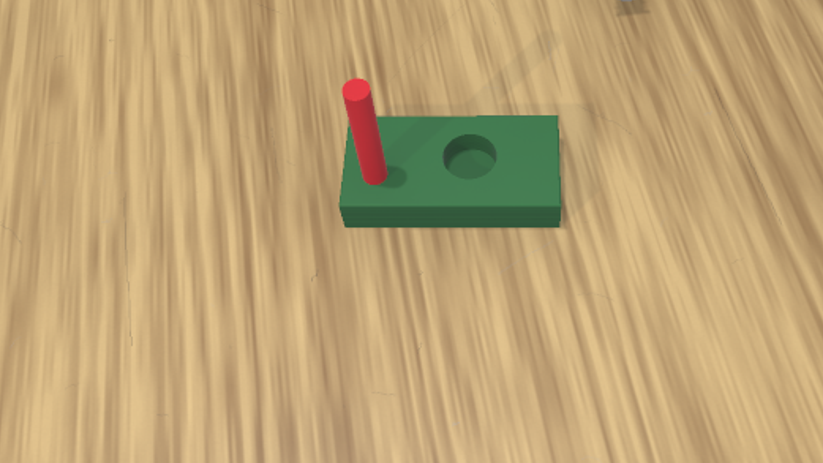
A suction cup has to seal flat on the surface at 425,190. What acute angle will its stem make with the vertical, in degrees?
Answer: 0
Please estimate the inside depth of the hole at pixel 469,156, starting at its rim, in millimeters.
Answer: 8
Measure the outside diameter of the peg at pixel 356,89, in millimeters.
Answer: 7
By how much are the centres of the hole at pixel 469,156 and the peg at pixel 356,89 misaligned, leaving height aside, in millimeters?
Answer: 27
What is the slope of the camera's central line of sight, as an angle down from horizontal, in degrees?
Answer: 60
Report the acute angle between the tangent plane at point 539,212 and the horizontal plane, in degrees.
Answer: 88
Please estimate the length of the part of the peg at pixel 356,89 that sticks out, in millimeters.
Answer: 39
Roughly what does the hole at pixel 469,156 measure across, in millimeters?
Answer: 16
